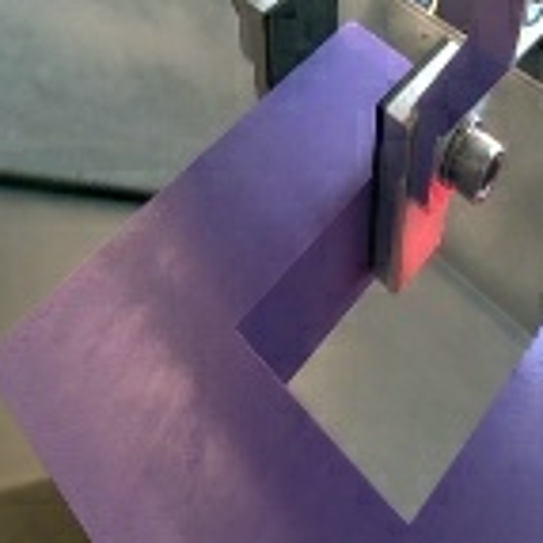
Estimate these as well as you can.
[INFO] shallower of the spot at pixel x=104, y=1 and the spot at pixel x=256, y=358: spot at pixel x=256, y=358
[INFO] the spot at pixel x=537, y=89 distance from lens (centimetres): 53.7
[INFO] the spot at pixel x=256, y=358 distance from the spot at pixel x=168, y=39 (centimetres): 26.9
[INFO] the spot at pixel x=74, y=336 z-depth (centimetres): 15.0
[INFO] the spot at pixel x=415, y=127 z distance from camera (centimetres): 15.3
[INFO] excess range of the spot at pixel x=168, y=39 relative to the spot at pixel x=176, y=290 (centimetres): 22.2
